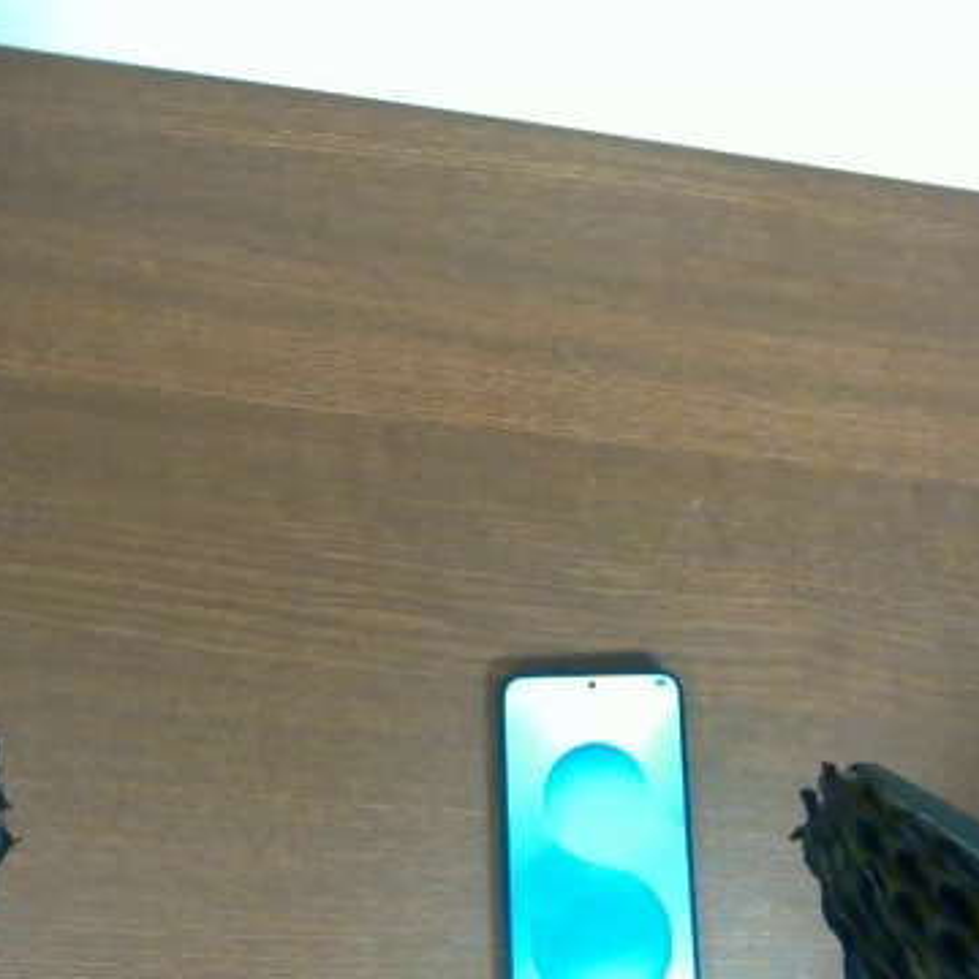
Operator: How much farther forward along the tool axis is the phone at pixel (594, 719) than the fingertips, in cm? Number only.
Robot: 21.0
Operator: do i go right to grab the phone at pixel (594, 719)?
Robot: Yes
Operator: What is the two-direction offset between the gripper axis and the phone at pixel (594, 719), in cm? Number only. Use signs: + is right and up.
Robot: (7.0, -16.8)
